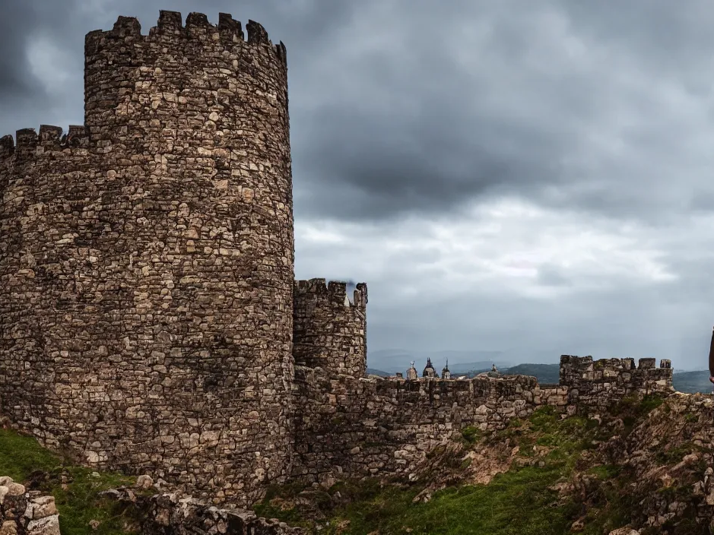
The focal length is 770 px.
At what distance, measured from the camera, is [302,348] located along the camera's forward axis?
24490 mm

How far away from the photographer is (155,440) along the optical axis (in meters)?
20.5

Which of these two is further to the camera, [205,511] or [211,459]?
[211,459]

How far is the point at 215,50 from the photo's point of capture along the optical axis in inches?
853

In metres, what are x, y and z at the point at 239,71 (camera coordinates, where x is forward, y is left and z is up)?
(21.95, 3.32, 5.56)

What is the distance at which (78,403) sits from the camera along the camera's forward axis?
809 inches

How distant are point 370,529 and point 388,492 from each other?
1.82m

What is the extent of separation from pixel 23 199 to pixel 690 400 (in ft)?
60.3

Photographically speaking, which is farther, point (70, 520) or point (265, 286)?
point (265, 286)

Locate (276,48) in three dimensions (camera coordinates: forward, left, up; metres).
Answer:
(23.42, 2.44, 6.65)

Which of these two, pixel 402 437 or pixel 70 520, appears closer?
pixel 70 520

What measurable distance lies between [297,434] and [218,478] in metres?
3.12

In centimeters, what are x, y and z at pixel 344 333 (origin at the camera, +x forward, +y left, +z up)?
(2462, 39, -213)

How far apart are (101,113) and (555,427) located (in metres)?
15.3

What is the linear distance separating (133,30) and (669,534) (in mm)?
18159

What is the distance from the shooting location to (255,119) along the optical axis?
22.2 metres

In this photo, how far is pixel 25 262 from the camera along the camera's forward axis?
70.6 ft

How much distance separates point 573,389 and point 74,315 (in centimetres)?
1401

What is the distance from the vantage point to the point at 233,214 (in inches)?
841

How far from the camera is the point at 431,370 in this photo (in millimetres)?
34971

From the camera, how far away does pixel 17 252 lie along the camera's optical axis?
2171cm
